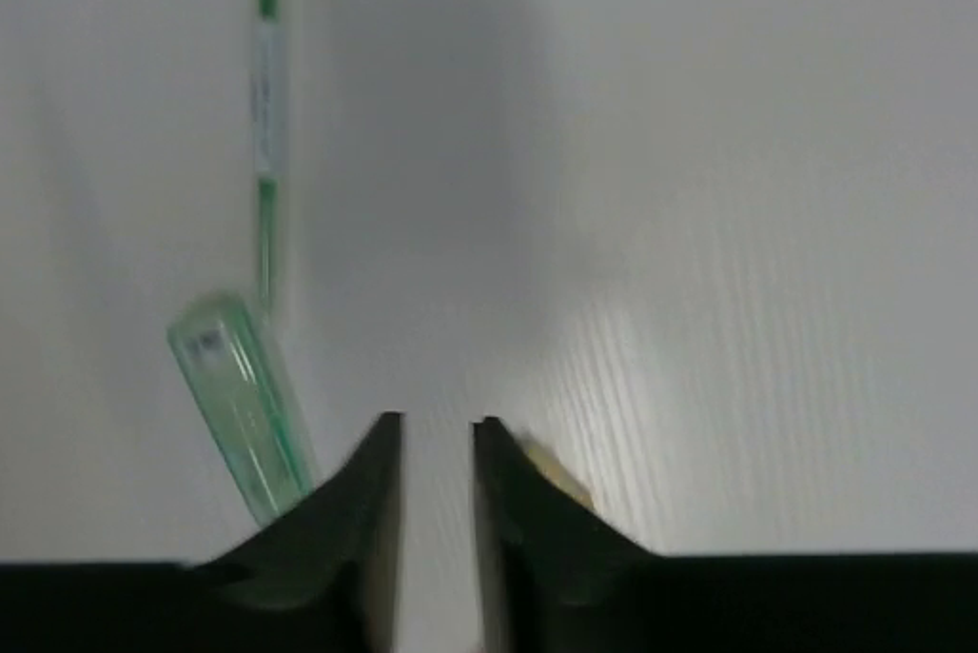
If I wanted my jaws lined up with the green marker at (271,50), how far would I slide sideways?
5.4 cm to the left
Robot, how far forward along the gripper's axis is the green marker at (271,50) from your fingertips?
14.1 cm
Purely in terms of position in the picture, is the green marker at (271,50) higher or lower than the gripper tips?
higher
